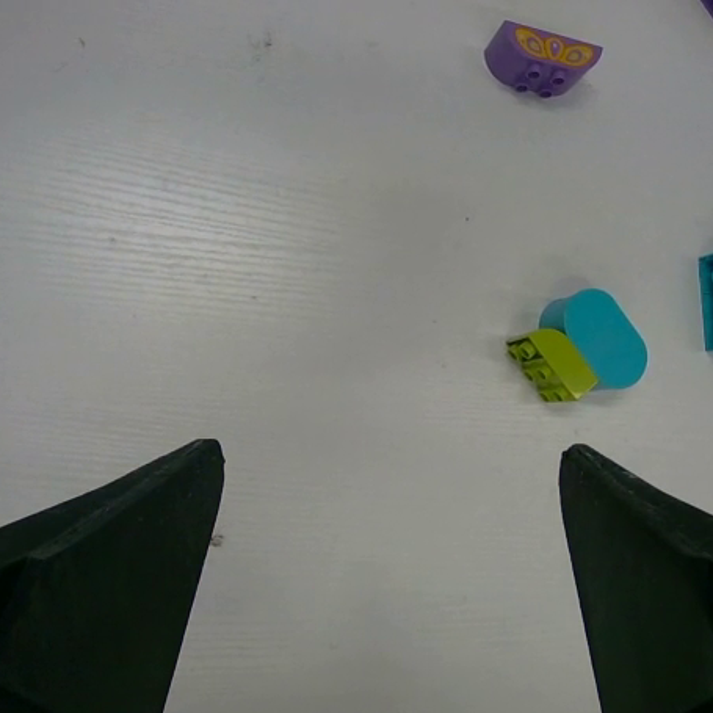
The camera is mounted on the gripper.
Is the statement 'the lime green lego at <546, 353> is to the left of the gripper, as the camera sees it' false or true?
false

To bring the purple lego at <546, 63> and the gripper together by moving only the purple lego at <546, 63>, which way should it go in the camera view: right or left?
left

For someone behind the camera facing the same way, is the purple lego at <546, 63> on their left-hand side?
no

